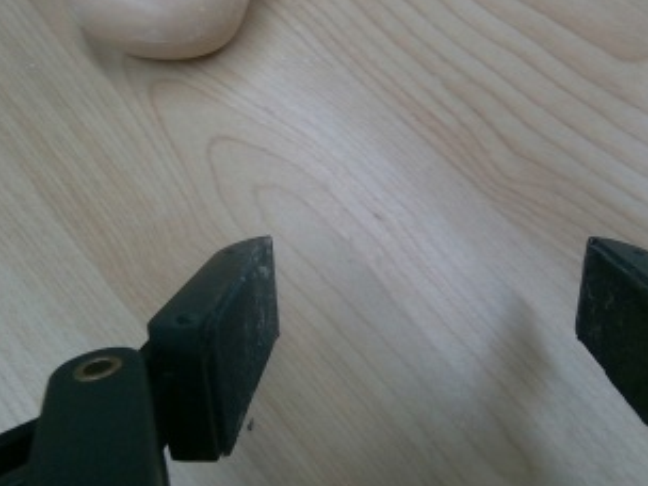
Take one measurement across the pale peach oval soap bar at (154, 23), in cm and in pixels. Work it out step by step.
Actual size ≈ 4.5 cm
Edges: (79, 23), (239, 23)
Size in the image = 239 - 79 = 160 px
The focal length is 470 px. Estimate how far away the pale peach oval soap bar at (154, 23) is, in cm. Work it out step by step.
Depth = focal length × actual size / size in the image = 470 × 4.5 / 160 = 13.2 cm
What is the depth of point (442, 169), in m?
0.137
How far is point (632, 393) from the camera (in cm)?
8.0
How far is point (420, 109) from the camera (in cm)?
14.4
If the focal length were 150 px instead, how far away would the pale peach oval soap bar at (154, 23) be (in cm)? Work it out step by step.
Depth = focal length × actual size / size in the image = 150 × 4.5 / 160 = 4.2 cm
